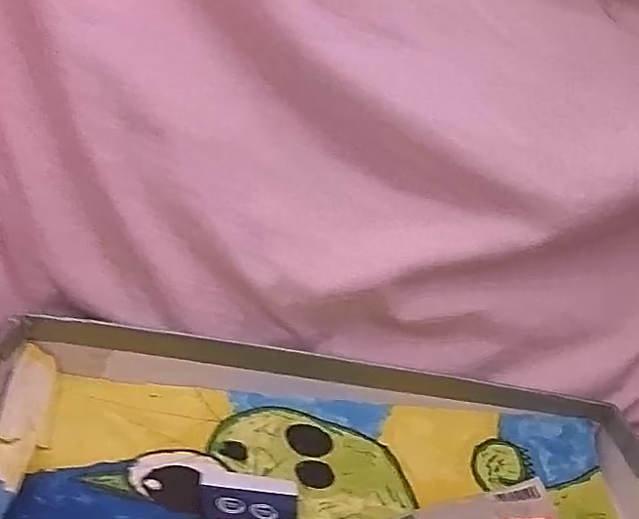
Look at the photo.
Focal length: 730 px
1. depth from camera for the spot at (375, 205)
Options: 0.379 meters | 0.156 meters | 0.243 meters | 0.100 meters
0.379 meters
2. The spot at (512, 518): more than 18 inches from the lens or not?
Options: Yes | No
No
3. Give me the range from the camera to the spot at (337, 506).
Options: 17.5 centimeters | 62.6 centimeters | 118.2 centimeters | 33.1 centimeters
33.1 centimeters
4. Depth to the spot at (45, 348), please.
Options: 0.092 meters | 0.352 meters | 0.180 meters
0.352 meters
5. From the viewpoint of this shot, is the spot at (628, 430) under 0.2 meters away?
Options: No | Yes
No
